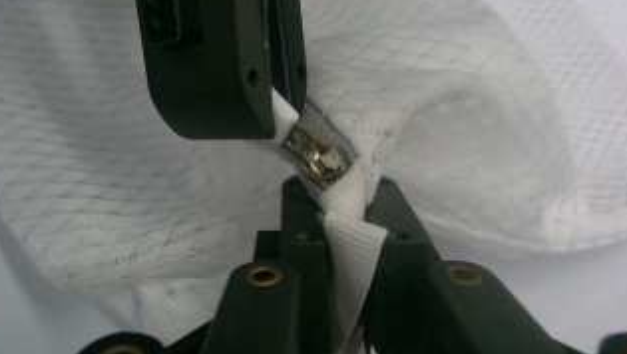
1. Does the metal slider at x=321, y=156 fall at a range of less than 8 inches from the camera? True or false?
True
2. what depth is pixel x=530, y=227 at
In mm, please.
153 millimeters
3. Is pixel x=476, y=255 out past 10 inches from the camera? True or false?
False
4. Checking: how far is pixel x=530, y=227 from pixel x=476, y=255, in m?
0.021 meters
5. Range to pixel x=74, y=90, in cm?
14.2 centimeters
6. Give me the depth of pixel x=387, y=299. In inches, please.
2.8 inches
